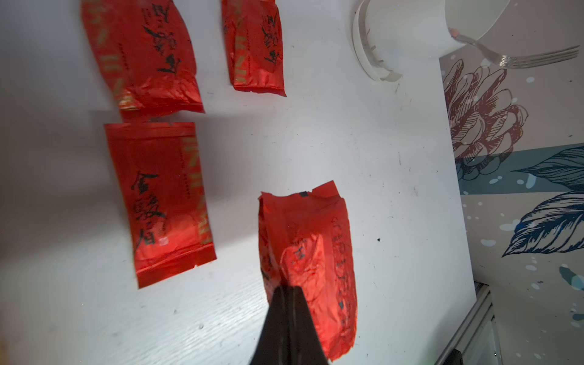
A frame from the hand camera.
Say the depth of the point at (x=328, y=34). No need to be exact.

27 cm

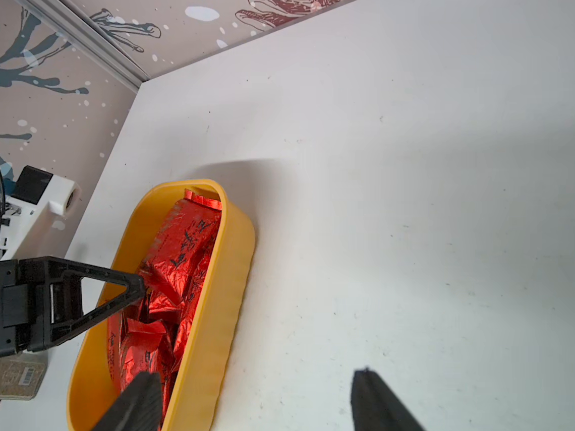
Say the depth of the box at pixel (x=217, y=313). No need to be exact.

29 cm

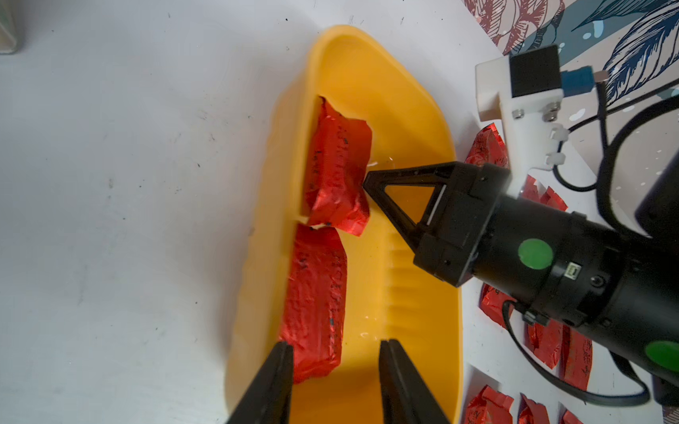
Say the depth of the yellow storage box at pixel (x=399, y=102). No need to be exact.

22 cm

